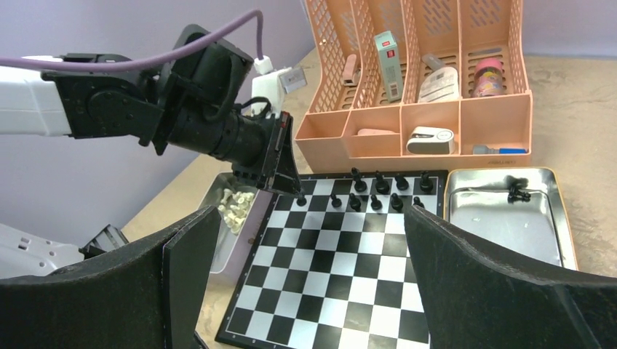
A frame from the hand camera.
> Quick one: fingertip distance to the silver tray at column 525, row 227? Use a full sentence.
The silver tray at column 525, row 227 sits 34.2 cm from the gripper's fingertips.
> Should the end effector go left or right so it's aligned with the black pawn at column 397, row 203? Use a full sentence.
Aligning the TCP with the black pawn at column 397, row 203 requires a shift to the right.
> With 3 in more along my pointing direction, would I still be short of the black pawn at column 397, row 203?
yes
